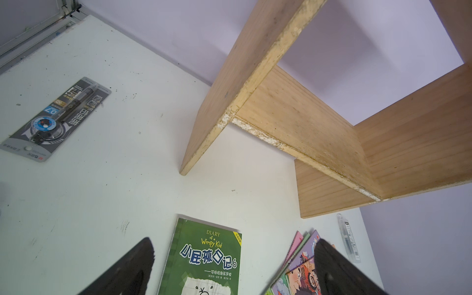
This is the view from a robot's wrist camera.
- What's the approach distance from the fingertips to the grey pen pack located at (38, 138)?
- Around 186 mm to go.
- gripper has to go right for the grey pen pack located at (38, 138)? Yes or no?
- No.
